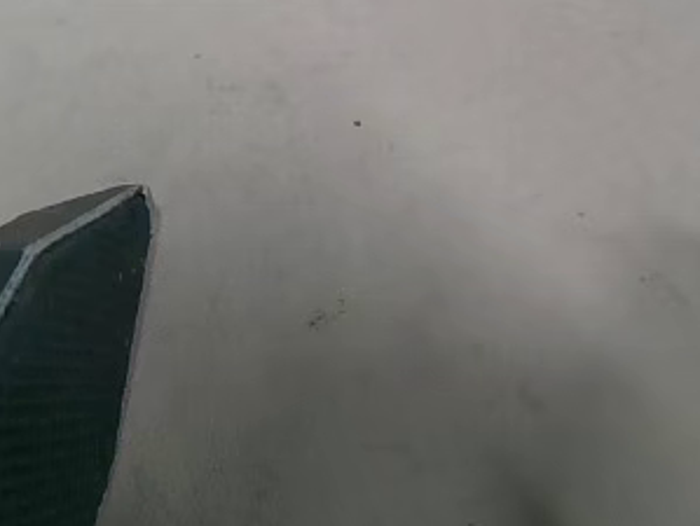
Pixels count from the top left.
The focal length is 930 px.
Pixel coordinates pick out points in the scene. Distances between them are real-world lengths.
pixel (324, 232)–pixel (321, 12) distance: 3.8 centimetres
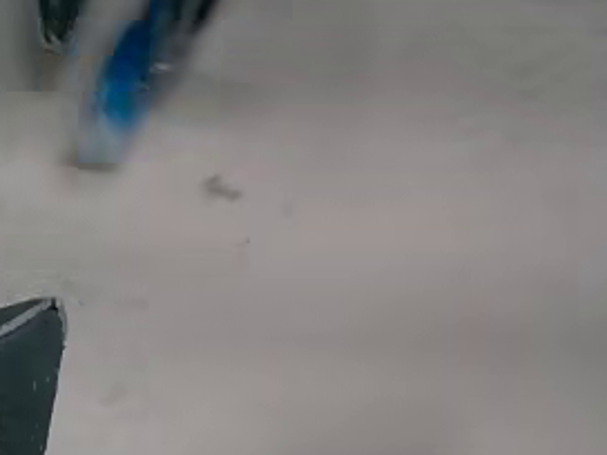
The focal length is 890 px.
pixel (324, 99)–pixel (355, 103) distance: 0.7 centimetres
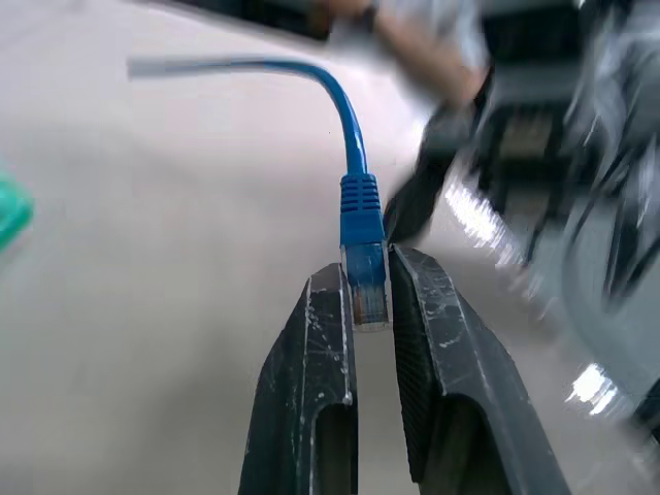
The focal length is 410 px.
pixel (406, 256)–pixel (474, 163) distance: 11.7 centimetres
